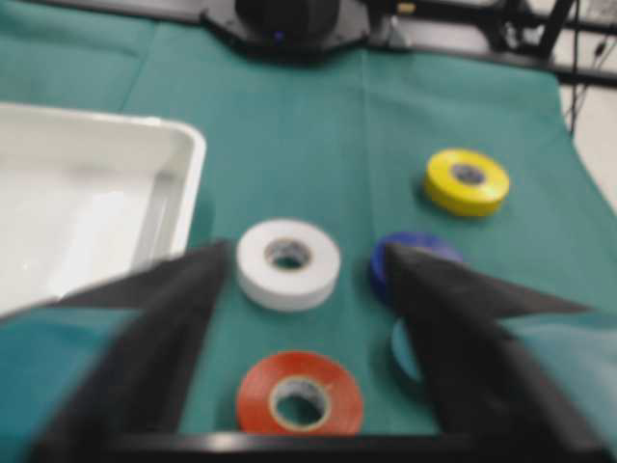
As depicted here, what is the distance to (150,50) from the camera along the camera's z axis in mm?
674

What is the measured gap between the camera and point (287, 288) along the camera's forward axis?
1.378 ft

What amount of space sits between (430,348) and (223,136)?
50.1 centimetres

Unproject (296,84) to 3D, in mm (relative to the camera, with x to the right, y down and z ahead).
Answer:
(-2, -155, 664)

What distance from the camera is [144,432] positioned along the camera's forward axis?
0.286 ft

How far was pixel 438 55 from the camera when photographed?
75.8 centimetres

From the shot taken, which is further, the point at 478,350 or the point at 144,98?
the point at 144,98

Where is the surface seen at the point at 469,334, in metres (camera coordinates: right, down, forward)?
(0.026, 0.016, 0.092)

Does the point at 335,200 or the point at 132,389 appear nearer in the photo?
the point at 132,389

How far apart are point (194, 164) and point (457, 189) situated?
0.224 meters

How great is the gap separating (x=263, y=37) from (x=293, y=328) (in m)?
0.398

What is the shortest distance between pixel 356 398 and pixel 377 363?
48 mm

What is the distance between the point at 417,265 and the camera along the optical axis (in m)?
0.125

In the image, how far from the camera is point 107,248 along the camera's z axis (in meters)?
0.447

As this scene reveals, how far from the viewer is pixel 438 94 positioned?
692mm

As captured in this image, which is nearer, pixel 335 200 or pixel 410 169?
pixel 335 200

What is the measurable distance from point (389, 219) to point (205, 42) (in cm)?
33.4

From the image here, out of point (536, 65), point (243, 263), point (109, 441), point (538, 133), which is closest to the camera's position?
point (109, 441)

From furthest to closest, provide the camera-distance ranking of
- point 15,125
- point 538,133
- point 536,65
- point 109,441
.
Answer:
point 536,65, point 538,133, point 15,125, point 109,441

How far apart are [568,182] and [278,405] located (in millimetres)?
387

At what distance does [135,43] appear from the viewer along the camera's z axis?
68.1 cm

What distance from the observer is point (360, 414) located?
35.5 centimetres

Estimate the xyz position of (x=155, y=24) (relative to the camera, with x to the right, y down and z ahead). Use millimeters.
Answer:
(-168, -239, 722)
